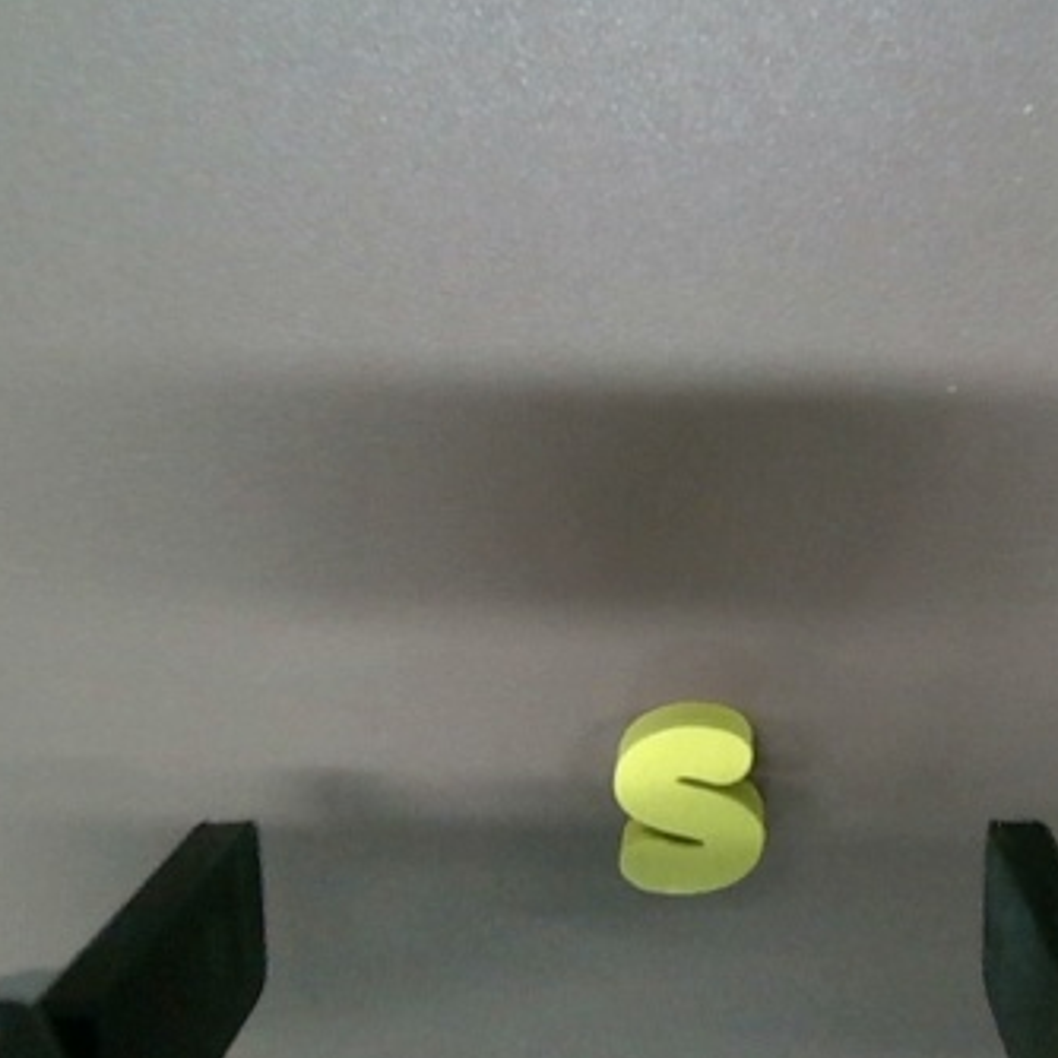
(1) Estimate the distance between the camera and the yellow letter.
Solution: 16.5 centimeters
(2) How wide should I open the fingers to get around the yellow letter?
Solution: 1.9 centimeters
